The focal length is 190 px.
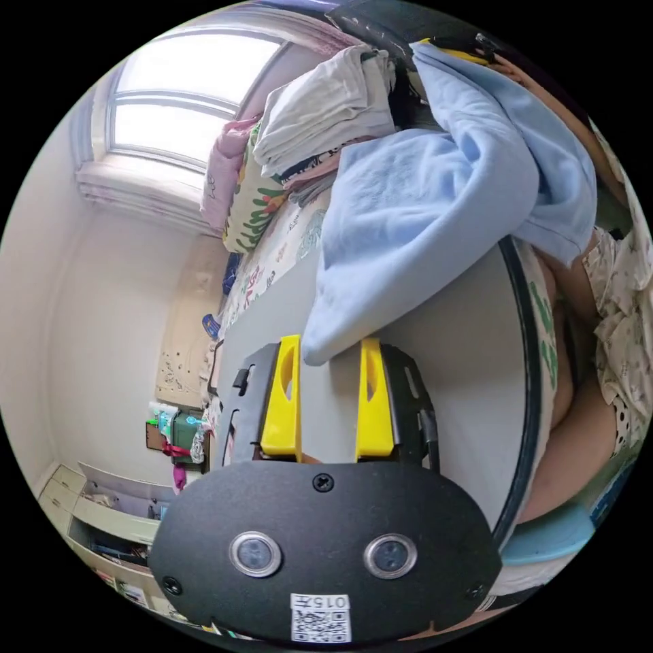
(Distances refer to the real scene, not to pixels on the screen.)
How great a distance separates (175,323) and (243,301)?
1.476 meters

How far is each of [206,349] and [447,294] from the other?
212.5cm

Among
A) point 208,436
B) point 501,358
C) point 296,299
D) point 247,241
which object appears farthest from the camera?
point 208,436

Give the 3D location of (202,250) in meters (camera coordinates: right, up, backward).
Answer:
(-1.490, 0.966, -1.825)

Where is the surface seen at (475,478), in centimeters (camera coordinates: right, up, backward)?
(9.1, -9.0, -7.7)

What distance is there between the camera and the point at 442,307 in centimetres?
12.7

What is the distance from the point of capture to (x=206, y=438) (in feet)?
4.522

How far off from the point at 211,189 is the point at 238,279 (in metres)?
0.726

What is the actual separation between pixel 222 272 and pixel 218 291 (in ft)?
0.756

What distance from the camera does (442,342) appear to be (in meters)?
0.122

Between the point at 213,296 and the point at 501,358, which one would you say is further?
the point at 213,296

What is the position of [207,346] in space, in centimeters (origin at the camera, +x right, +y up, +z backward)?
(-132.5, -14.1, -182.1)

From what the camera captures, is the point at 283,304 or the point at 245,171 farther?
the point at 245,171

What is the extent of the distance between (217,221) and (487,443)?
5.314 feet

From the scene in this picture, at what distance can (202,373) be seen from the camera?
1664 mm

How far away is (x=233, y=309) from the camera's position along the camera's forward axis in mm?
1175

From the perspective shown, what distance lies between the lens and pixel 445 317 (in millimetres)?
124

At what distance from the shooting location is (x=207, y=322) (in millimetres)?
1818

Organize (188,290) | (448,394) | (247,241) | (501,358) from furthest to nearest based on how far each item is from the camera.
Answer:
1. (188,290)
2. (247,241)
3. (448,394)
4. (501,358)

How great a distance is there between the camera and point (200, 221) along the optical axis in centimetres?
147.2

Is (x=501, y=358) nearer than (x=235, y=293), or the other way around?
(x=501, y=358)

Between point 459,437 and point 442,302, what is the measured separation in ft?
0.311

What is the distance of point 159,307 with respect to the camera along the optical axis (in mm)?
1590
